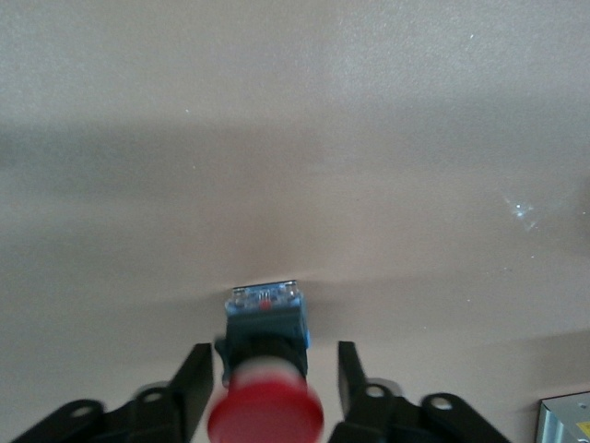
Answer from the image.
Prompt: How far does the camera sit from the red button located at 265,323?
Response: ~15 centimetres.

Prompt: Is point 548,29 less than 30 centimetres from the camera?
Response: Yes.

Prompt: Tell me the distance from the viewpoint to point 508,44.
Response: ~15 centimetres.

Prompt: I want the depth gap: how far behind point 245,27 is point 487,364?
Response: ~7 centimetres.

Prompt: In three-dimensional space, how far apart are the red button located at 265,323 and point 229,358?
Response: ~2 centimetres.

Prompt: How far from point 487,364 is point 245,27?
Response: ~23 centimetres.

Prompt: Kindly provide the distance between point 192,101 and point 508,44.
Response: ~14 centimetres.

Prompt: Depth estimate for point 229,358, please.
Response: ~15 centimetres.

